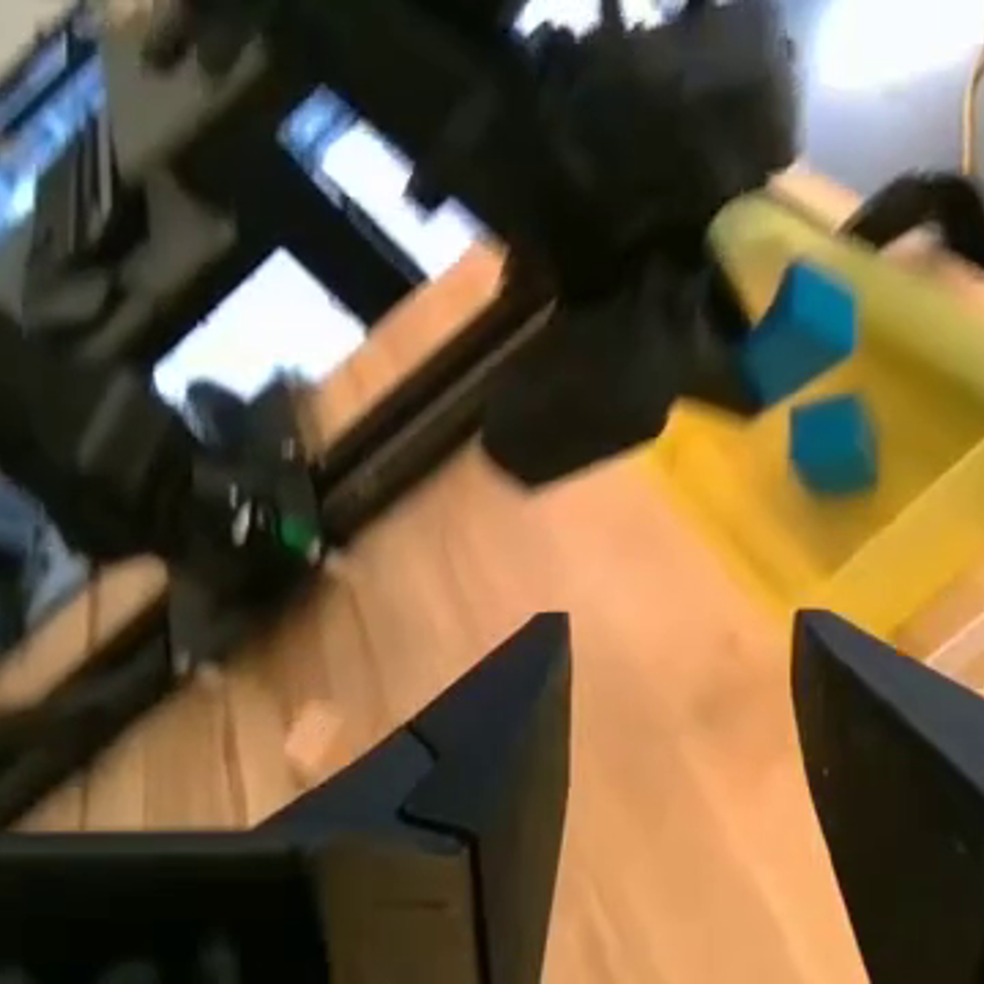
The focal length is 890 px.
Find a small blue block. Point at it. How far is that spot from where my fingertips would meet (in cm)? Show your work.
Where the fingertips would meet: pixel (693, 645), depth ≈ 10.9 cm
Small blue block: pixel (837, 449), depth ≈ 35.6 cm
Ahead = object depth − fingertip depth = 35.6 − 10.9 = 24.7 cm
Right of the fingertips ≈ 8.2 cm
Down from the fingertips ≈ -3.6 cm
Distance = √(ahead² + right² + down²) = √(24.7² + 8.2² + (-3.6)²) = 26.3 cm
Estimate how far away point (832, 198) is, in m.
0.45
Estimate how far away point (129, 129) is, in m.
0.78
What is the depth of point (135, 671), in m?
0.56
